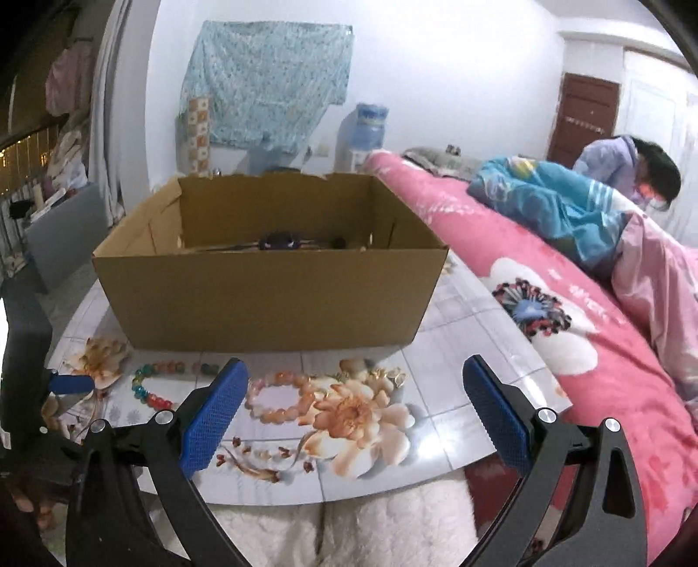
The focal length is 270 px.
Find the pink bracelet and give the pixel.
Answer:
[279, 401]

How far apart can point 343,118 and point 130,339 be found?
2119mm

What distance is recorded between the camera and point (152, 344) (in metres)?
0.205

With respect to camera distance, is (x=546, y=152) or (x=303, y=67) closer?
(x=303, y=67)

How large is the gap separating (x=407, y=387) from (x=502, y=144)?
2.726m

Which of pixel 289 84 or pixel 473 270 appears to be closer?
pixel 473 270

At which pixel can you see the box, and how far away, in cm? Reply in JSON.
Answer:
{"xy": [271, 297], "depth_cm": 19.6}

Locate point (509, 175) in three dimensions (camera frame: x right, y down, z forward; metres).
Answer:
(0.491, -0.360, 0.712)

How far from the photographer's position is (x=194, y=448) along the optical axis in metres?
0.055

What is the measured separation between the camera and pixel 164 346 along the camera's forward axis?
0.690ft

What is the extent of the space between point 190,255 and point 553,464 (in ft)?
0.690

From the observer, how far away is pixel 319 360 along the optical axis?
0.240 meters

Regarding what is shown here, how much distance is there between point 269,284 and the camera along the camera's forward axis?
188 millimetres

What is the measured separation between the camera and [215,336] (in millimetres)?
214

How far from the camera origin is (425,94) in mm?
1737

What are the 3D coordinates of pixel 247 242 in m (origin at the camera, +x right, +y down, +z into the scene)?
(-0.169, -0.068, 0.382)

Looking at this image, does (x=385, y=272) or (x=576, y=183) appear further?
(x=576, y=183)

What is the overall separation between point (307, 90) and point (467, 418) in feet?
7.181

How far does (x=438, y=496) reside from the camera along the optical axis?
0.485ft
